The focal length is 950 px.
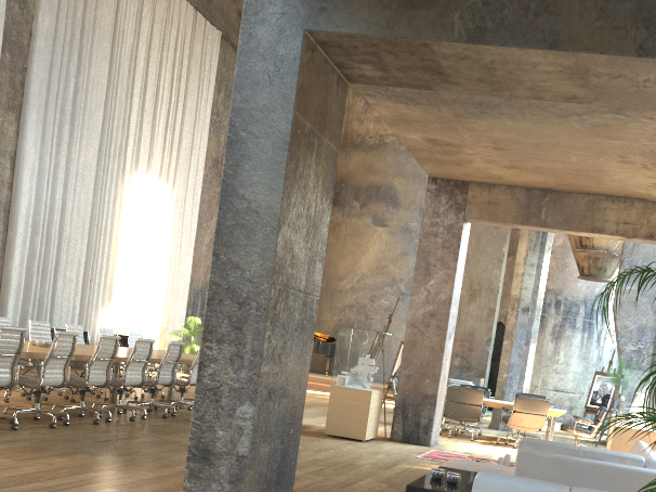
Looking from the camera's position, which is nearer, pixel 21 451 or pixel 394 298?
pixel 21 451

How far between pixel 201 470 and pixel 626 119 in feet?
18.5

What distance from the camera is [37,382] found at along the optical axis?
33.7ft

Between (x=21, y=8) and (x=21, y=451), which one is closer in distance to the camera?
(x=21, y=451)

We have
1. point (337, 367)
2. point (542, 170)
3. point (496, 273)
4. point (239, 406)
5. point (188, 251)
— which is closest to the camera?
point (239, 406)

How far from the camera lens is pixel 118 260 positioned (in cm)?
2178

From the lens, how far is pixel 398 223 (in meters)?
28.1

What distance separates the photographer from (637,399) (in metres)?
27.4

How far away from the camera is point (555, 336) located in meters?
26.3

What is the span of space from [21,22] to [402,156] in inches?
494

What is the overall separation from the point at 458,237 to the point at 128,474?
735 cm

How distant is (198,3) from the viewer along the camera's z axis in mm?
25074

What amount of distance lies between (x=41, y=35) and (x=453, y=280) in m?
9.36

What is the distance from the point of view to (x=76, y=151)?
19.9 meters

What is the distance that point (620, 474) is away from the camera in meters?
7.80

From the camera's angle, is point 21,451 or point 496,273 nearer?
point 21,451

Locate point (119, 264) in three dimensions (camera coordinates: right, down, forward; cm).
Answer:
(-461, 46, 2179)

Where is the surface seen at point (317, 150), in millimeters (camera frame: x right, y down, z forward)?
(-67, -661, 7059)

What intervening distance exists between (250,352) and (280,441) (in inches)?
35.4

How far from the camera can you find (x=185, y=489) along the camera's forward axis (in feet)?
20.9

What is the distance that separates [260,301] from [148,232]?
672 inches

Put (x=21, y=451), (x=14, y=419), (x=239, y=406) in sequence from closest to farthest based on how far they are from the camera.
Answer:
(x=239, y=406) < (x=21, y=451) < (x=14, y=419)

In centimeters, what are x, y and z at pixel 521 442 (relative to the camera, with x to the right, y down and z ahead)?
(170, 170, 818)
